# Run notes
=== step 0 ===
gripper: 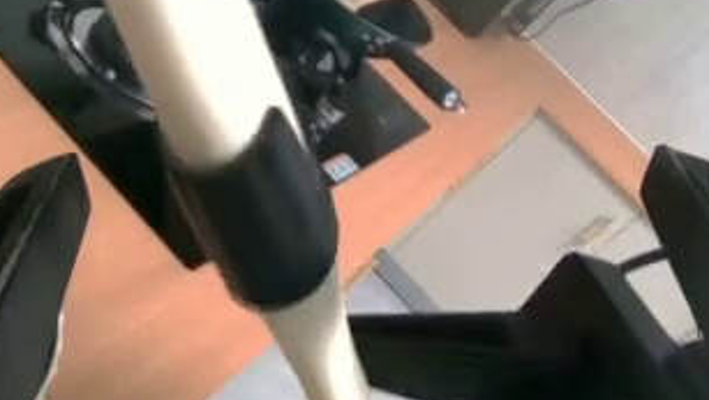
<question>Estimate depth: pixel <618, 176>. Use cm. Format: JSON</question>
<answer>{"estimate_cm": 184}</answer>
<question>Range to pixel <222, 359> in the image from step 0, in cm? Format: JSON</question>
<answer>{"estimate_cm": 63}</answer>
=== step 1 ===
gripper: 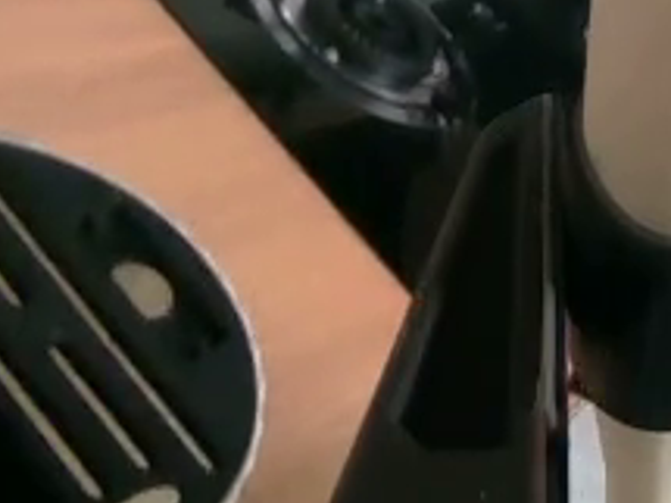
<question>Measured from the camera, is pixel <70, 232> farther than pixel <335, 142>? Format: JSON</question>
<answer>{"estimate": false}</answer>
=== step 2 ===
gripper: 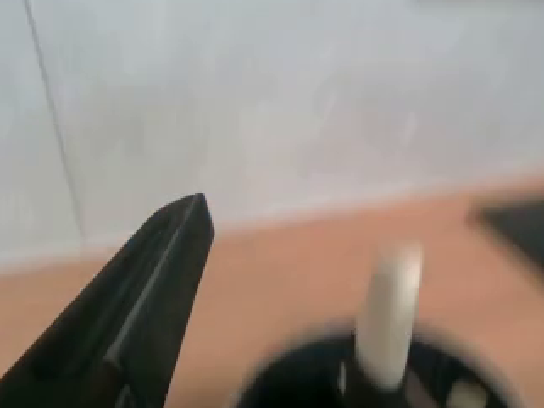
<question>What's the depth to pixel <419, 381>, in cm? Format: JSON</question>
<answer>{"estimate_cm": 26}</answer>
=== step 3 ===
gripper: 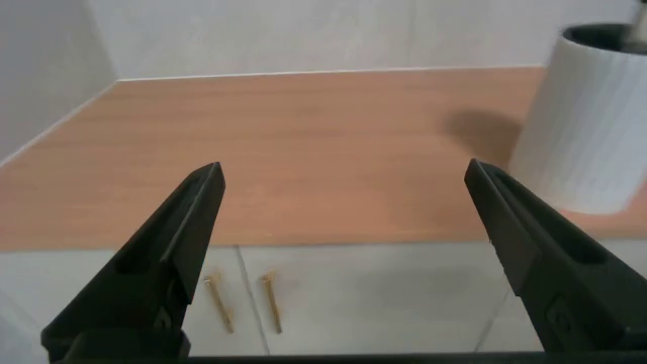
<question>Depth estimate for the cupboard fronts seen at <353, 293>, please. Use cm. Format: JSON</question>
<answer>{"estimate_cm": 51}</answer>
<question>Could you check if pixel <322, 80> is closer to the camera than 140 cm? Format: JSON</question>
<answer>{"estimate": true}</answer>
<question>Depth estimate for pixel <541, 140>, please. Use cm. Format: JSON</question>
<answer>{"estimate_cm": 41}</answer>
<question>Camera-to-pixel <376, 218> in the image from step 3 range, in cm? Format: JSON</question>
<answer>{"estimate_cm": 43}</answer>
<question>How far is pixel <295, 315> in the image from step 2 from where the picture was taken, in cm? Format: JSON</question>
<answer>{"estimate_cm": 60}</answer>
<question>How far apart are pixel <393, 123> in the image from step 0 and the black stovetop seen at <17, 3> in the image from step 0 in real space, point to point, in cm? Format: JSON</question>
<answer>{"estimate_cm": 55}</answer>
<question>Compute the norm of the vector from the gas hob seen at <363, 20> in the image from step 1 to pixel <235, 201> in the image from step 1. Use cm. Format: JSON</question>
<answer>{"estimate_cm": 24}</answer>
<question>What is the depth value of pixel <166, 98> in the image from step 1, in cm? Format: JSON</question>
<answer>{"estimate_cm": 71}</answer>
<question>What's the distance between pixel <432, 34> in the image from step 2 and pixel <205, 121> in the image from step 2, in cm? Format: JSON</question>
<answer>{"estimate_cm": 31}</answer>
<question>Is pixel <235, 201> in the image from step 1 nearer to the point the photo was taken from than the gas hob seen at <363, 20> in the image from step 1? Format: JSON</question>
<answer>{"estimate": true}</answer>
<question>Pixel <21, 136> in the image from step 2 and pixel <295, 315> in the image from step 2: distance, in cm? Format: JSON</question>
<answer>{"estimate_cm": 34}</answer>
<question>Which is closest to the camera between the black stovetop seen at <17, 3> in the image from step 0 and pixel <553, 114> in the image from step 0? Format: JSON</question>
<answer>{"estimate": "black stovetop seen at <17, 3> in the image from step 0"}</answer>
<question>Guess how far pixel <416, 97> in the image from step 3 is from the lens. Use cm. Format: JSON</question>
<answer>{"estimate_cm": 73}</answer>
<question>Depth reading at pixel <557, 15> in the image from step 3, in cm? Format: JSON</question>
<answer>{"estimate_cm": 80}</answer>
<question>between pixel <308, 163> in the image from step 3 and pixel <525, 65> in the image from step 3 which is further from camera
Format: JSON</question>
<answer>{"estimate": "pixel <525, 65> in the image from step 3"}</answer>
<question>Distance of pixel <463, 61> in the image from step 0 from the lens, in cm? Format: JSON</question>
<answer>{"estimate_cm": 154}</answer>
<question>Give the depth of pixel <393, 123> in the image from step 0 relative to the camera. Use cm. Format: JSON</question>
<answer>{"estimate_cm": 112}</answer>
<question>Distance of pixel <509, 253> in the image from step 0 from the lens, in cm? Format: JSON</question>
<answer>{"estimate_cm": 202}</answer>
